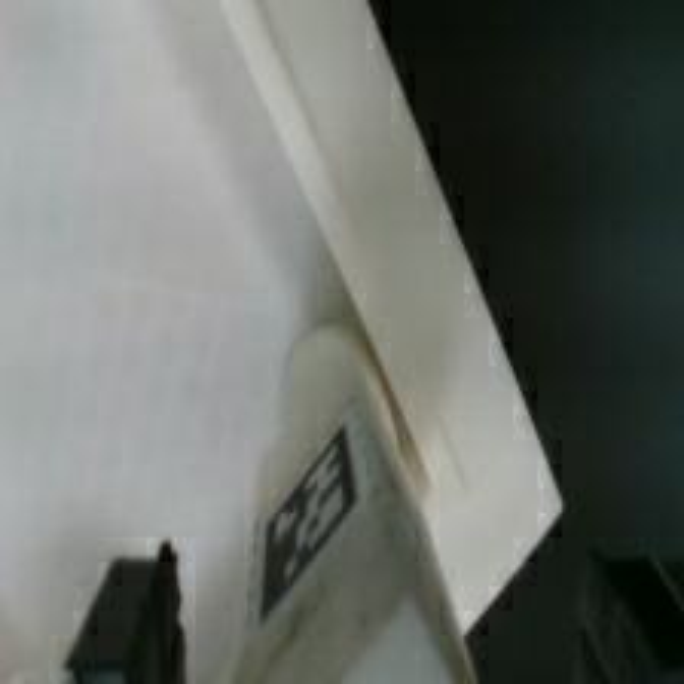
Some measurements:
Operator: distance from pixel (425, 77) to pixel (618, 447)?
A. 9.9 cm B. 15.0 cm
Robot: A
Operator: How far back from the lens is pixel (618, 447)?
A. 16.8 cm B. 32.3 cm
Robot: A
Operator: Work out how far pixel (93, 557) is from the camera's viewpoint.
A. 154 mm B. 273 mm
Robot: A
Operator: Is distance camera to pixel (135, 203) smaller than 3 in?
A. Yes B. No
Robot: B
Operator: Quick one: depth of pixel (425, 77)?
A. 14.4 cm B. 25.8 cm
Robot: A
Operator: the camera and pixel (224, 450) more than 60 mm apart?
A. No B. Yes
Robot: B
